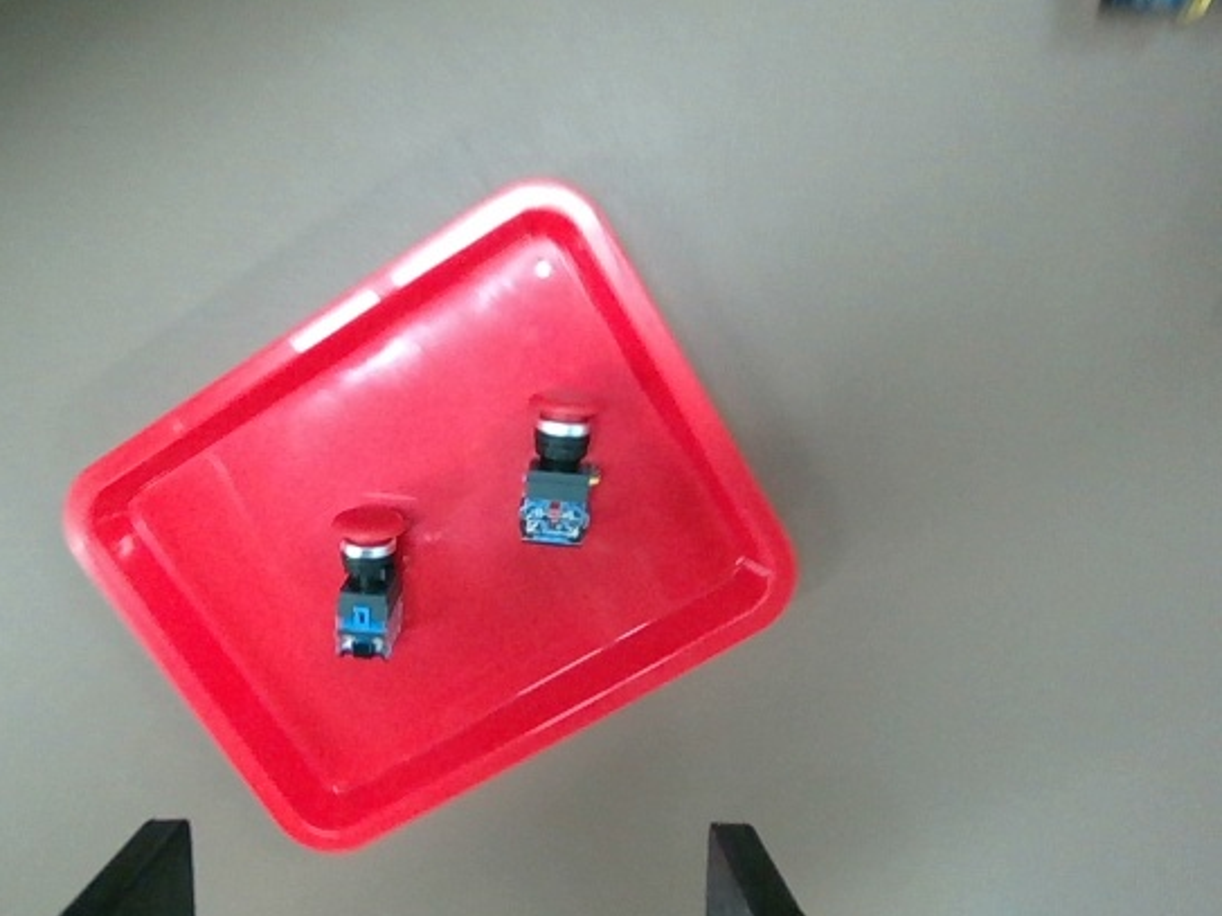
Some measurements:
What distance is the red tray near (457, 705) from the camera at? approx. 0.511m
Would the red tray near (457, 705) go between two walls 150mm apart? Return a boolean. false
